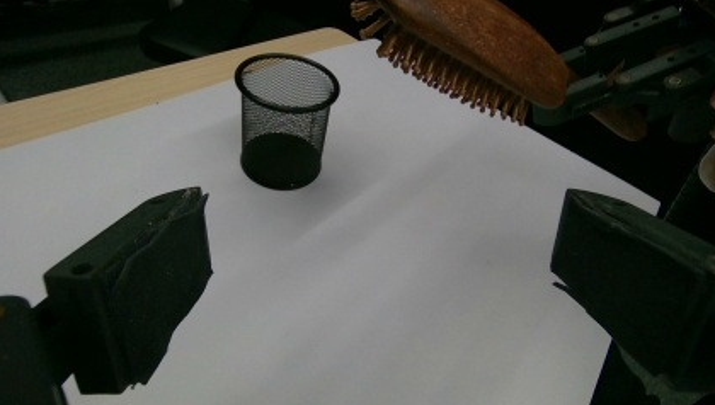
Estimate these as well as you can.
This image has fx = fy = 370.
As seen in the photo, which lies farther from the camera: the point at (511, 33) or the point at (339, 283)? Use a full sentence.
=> Of the point at (511, 33) and the point at (339, 283), the one sitting further away is the point at (339, 283).
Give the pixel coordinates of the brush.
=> (460, 50)
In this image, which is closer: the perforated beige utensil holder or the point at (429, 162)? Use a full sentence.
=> I'd need a view that shows the perforated beige utensil holder, and this one doesn't.
